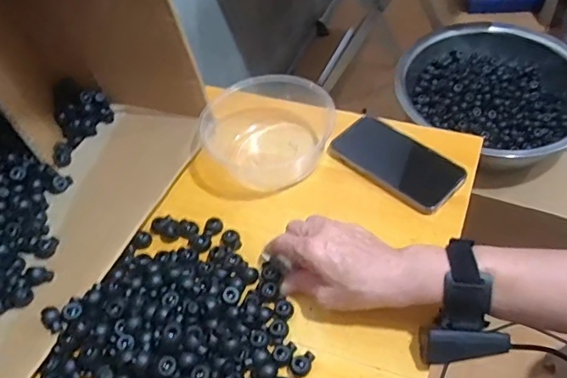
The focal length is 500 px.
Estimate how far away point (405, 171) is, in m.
0.551
